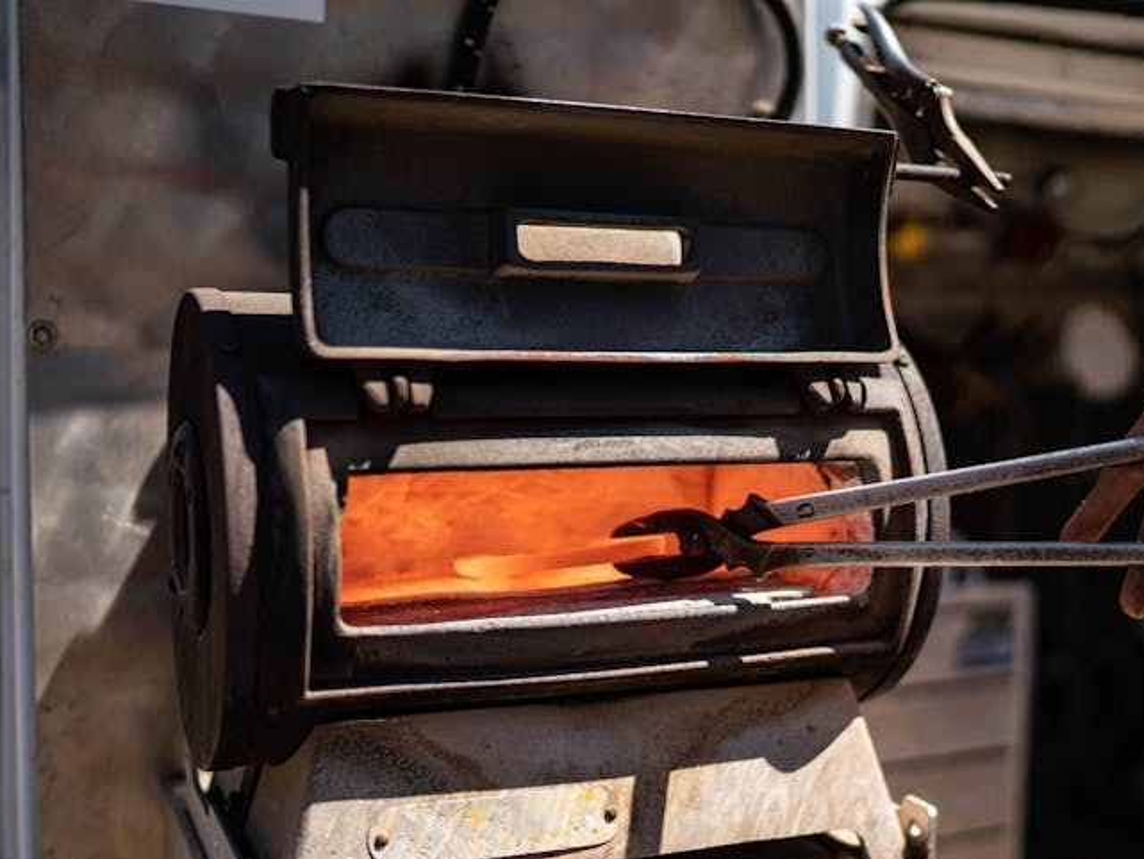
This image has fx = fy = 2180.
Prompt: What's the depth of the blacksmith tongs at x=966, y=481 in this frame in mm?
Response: 1068mm.

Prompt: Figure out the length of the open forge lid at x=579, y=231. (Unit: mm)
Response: 294mm.

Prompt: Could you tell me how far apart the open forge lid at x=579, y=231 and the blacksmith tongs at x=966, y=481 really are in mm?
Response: 230mm.

